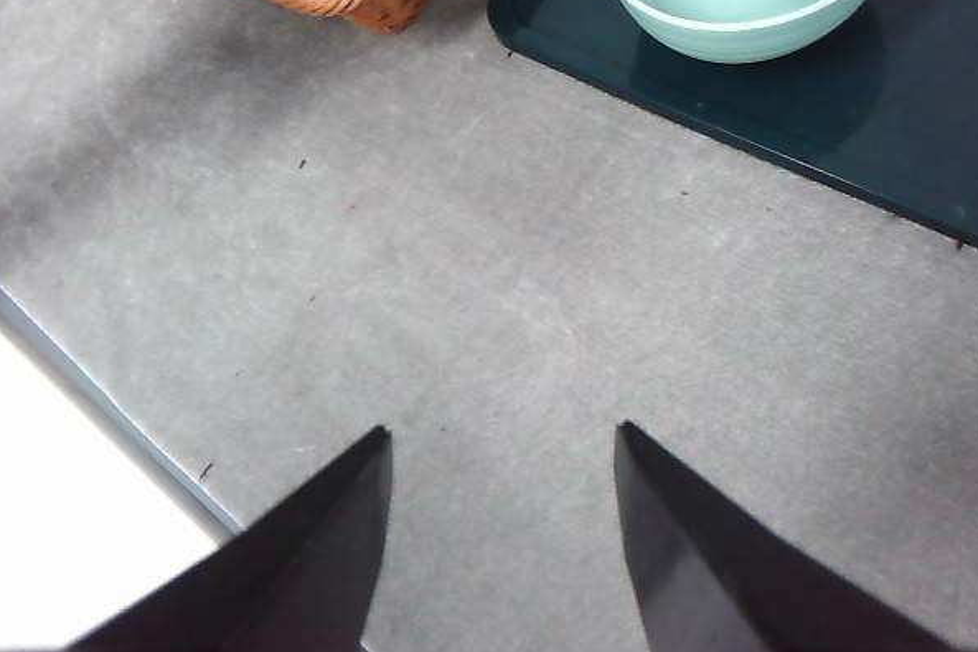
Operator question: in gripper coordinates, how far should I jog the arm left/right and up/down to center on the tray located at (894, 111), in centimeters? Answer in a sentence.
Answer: To center the tray located at (894, 111) on the tool axis, the gripper moves 15.8 centimeters right and 2.3 centimeters up.
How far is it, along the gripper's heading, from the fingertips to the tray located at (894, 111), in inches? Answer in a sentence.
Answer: In the pointing direction, the distance still to close between the jaws and the tray located at (894, 111) is 7.8 inches.
